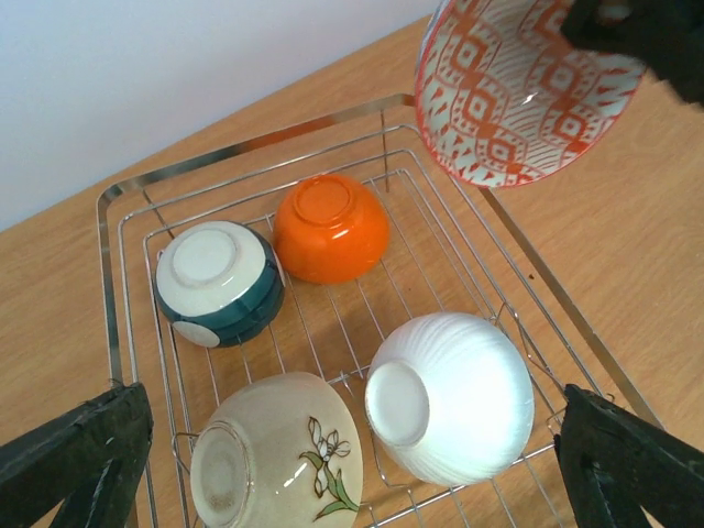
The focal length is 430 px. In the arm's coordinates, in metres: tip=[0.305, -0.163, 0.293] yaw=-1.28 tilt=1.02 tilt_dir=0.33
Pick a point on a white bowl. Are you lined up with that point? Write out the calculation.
White bowl: pixel (451, 397)
Going straight down, the gripper lands at: (372, 501)
Offset right in the picture ≈ 0.049 m
Offset up in the picture ≈ 0.047 m
Picture right, in the arm's axes = (cos(yaw), sin(yaw)) = (cos(-1.28), sin(-1.28)) = (0.287, -0.958)
Picture up, in the arm's axes = (-sin(yaw), cos(yaw)) = (0.958, 0.287)
Move = offset right × picture right + offset up × picture up = 0.049 × (0.287, -0.958) + 0.047 × (0.958, 0.287) = (0.059, -0.033) m
New position = tip + move = (0.305, -0.163) + (0.059, -0.033) = (0.364, -0.196) m
Length of the move = √(0.059² + (-0.033)²) = 0.068 m
Lined up (within 0.02 m)? 0.068 ≥ 0.02, so no
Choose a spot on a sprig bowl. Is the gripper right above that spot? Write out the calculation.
Sprig bowl: pixel (276, 451)
Going straight down, the gripper lands at: (372, 501)
Offset right in the picture ≈ -0.052 m
Offset up in the picture ≈ 0.015 m
Picture right, in the arm's axes = (cos(yaw), sin(yaw)) = (cos(-1.28), sin(-1.28)) = (0.287, -0.958)
Picture up, in the arm's axes = (-sin(yaw), cos(yaw)) = (0.958, 0.287)
Move = offset right × picture right + offset up × picture up = -0.052 × (0.287, -0.958) + 0.015 × (0.958, 0.287) = (-0.001, 0.054) m
New position = tip + move = (0.305, -0.163) + (-0.001, 0.054) = (0.304, -0.109) m
Length of the move = √((-0.001)² + 0.054²) = 0.054 m
Lined up (within 0.02 m)? 0.054 ≥ 0.02, so no
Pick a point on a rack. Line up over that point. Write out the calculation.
Rack: pixel (254, 144)
Going straight down, the gripper lands at: (372, 501)
Offset right in the picture ≈ -0.104 m
Offset up in the picture ≈ 0.278 m
Picture right, in the arm's axes = (cos(yaw), sin(yaw)) = (cos(-1.28), sin(-1.28)) = (0.287, -0.958)
Picture up, in the arm's axes = (-sin(yaw), cos(yaw)) = (0.958, 0.287)
Move = offset right × picture right + offset up × picture up = -0.104 × (0.287, -0.958) + 0.278 × (0.958, 0.287) = (0.236, 0.179) m
New position = tip + move = (0.305, -0.163) + (0.236, 0.179) = (0.541, 0.016) m
Length of the move = √(0.236² + 0.179²) = 0.296 m
Already lined up (within 0.02 m)? 0.296 ≥ 0.02, so no
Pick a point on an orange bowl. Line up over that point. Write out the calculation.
Orange bowl: pixel (330, 228)
Going straight down, the gripper lands at: (372, 501)
Offset right in the picture ≈ -0.034 m
Offset up in the picture ≈ 0.206 m
Picture right, in the arm's axes = (cos(yaw), sin(yaw)) = (cos(-1.28), sin(-1.28)) = (0.287, -0.958)
Picture up, in the arm's axes = (-sin(yaw), cos(yaw)) = (0.958, 0.287)
Move = offset right × picture right + offset up × picture up = -0.034 × (0.287, -0.958) + 0.206 × (0.958, 0.287) = (0.188, 0.092) m
New position = tip + move = (0.305, -0.163) + (0.188, 0.092) = (0.493, -0.071) m
Length of the move = √(0.188² + 0.092²) = 0.209 m
Already lined up (within 0.02 m)? 0.209 ≥ 0.02, so no
